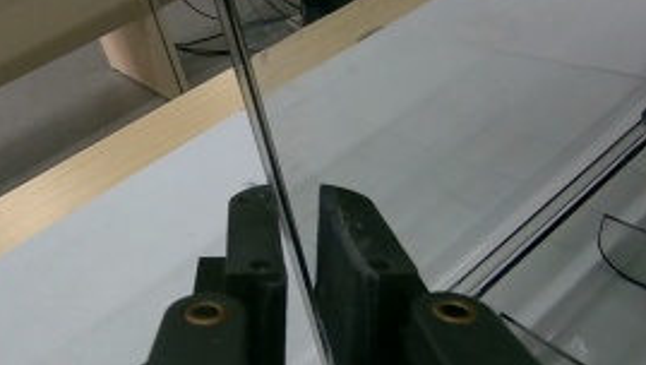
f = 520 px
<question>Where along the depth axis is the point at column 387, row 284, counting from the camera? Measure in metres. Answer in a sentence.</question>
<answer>The distance from the camera to the point at column 387, row 284 is 0.076 m.</answer>
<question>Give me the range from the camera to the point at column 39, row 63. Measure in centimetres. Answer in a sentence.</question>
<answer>From the lens, the point at column 39, row 63 is about 139.6 cm away.</answer>
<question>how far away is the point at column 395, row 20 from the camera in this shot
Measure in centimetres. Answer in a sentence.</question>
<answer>Looking through the camera, the point at column 395, row 20 is about 10.4 cm away.</answer>
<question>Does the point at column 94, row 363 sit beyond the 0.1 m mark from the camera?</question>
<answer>yes</answer>
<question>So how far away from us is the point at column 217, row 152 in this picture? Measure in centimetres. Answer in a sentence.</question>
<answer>Along the camera's viewing axis, the point at column 217, row 152 is 31.2 cm out.</answer>
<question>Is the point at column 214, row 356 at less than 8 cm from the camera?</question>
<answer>yes</answer>
